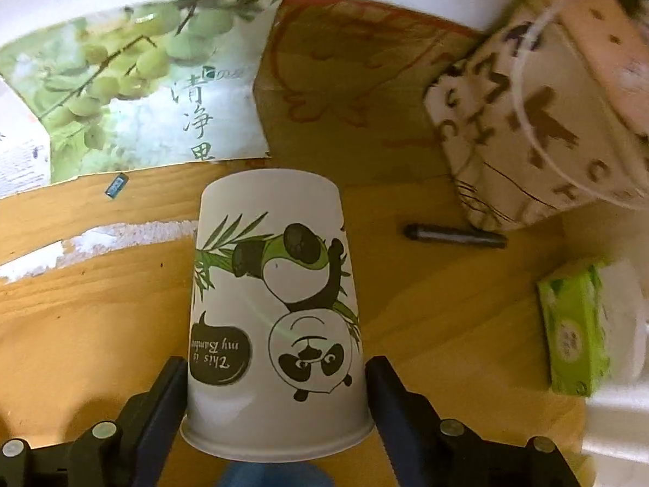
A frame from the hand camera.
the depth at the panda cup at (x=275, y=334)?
roughly 87 mm
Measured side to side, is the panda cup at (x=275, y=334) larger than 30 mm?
yes
